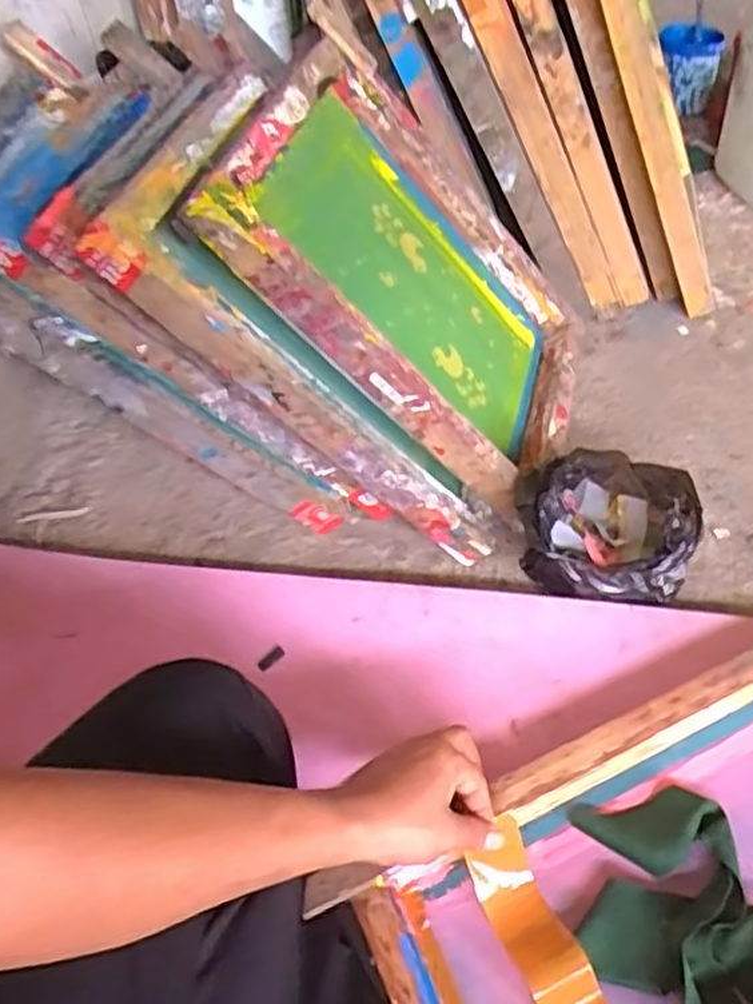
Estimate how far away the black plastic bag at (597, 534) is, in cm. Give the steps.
Opposite edges: (515, 506), (702, 507)
Physical size ≈ 19.1 cm
Apparent size = sqrt((702 - 515)^2 + (507 - 506)^2) = 187 px
Focal length ≈ 800 px
Distance = focal length * physical size / apparent size = 800 * 19.1 / 187 = 81.7 cm
